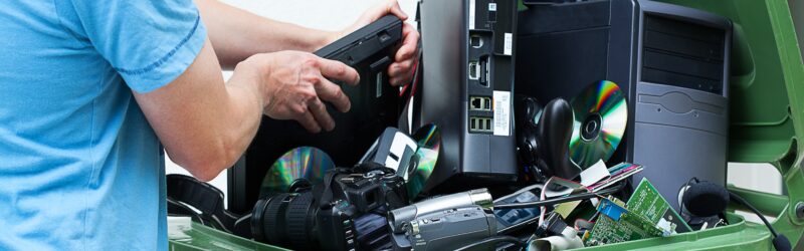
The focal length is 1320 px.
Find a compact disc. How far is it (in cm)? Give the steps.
Location: (597, 122)
Edges: (585, 168), (609, 81)
Span in the image = sqrt((609 - 585)^2 + (168 - 81)^2) = 90 px
Actual span ≈ 11.9 cm
Depth = focal length * actual span / span in the image = 1320 * 11.9 / 90 = 174.5 cm
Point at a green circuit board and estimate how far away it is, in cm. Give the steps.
Location: (619, 226)
Edges: (594, 226), (662, 232)
Span in the image = sqrt((662 - 594)^2 + (232 - 226)^2) = 68 px
Actual span ≈ 8.2 cm
Depth = focal length * actual span / span in the image = 1320 * 8.2 / 68 = 159.2 cm
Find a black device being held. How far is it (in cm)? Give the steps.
Location: (349, 123)
Edges: (230, 208), (401, 37)
Span in the image = sqrt((401 - 230)^2 + (208 - 37)^2) = 242 px
Actual span ≈ 32.6 cm
Depth = focal length * actual span / span in the image = 1320 * 32.6 / 242 = 177.8 cm
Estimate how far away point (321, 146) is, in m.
1.79
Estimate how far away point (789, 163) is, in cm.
183.7
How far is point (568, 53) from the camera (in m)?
1.86
